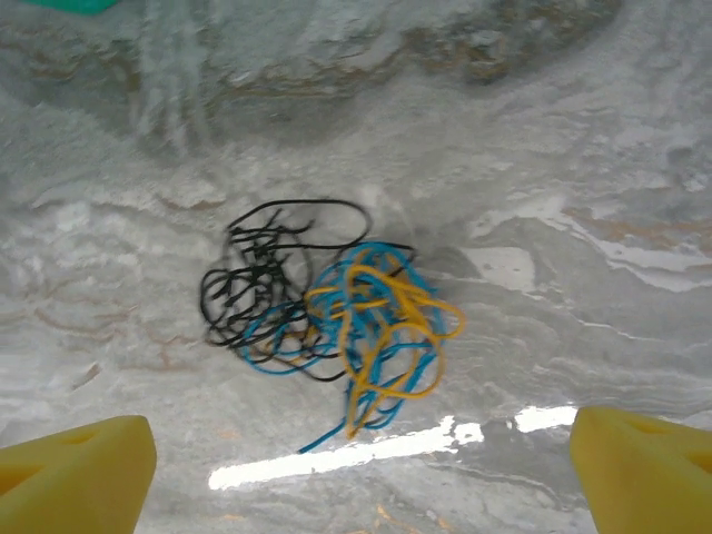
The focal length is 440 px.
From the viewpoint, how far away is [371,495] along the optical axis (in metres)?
0.221

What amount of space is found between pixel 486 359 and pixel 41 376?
0.252 metres

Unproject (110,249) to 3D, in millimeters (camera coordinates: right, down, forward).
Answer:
(-137, -10, 239)

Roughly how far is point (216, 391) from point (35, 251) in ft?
0.441

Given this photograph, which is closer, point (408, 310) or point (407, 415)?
point (408, 310)

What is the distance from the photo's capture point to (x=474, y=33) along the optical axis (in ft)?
0.650

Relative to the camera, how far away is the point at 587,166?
0.193 meters

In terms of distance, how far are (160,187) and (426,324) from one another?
6.23 inches

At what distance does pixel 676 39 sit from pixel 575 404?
6.52 inches

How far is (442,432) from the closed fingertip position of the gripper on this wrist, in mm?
134

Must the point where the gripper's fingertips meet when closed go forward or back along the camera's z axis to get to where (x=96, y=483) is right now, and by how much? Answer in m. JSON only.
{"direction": "back", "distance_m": 0.018}

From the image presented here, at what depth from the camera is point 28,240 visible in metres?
0.249

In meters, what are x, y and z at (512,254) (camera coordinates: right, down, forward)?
(0.072, -0.006, 0.201)

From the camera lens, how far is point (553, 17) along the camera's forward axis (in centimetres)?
19.2

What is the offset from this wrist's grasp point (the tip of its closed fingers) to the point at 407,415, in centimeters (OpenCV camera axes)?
(2.4, 3.8, 12.2)

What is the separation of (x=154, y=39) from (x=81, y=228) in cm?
11.0

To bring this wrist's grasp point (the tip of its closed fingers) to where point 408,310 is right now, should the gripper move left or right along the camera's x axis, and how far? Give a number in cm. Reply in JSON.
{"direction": "right", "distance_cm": 2.0}

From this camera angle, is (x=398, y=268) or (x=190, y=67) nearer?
(x=398, y=268)

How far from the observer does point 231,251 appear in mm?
227

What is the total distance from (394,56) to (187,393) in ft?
0.671

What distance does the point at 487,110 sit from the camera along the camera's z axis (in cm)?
19.9

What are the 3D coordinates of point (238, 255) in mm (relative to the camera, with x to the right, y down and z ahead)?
(-62, -6, 226)

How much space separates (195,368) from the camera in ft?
0.770

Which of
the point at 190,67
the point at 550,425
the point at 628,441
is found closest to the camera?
the point at 628,441

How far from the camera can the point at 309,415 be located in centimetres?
22.5

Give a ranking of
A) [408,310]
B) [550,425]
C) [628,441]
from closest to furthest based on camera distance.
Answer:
[628,441], [408,310], [550,425]

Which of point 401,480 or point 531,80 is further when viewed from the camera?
point 401,480
